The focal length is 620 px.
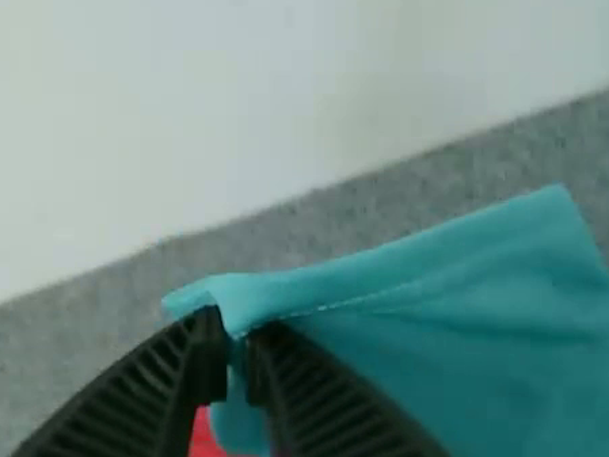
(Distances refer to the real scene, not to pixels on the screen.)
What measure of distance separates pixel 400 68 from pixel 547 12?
84 millimetres

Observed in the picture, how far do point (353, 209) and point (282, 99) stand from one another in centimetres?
8.2

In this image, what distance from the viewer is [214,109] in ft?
1.14

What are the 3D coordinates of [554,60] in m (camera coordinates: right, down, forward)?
(0.127, -0.086, 0.328)

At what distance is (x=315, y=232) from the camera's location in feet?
0.99

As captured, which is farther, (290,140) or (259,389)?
(290,140)

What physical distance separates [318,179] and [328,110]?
0.04 metres

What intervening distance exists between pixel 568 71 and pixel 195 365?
0.28 meters

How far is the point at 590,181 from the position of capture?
11.51 inches

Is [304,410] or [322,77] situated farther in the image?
[322,77]

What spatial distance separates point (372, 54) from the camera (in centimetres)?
34.8

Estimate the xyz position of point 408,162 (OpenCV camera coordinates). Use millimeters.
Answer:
(52, -33, 312)

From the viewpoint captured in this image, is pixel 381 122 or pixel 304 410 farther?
pixel 381 122

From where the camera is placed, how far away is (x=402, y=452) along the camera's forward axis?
0.296 ft

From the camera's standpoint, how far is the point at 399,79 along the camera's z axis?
0.34 m

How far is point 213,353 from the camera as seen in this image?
4.67 inches

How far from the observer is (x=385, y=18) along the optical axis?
1.150 ft

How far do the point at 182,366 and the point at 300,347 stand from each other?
0.02m

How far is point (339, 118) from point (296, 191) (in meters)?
0.05

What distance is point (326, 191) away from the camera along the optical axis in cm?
31.1

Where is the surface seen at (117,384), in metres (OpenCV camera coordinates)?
(-0.032, 0.026, 0.103)
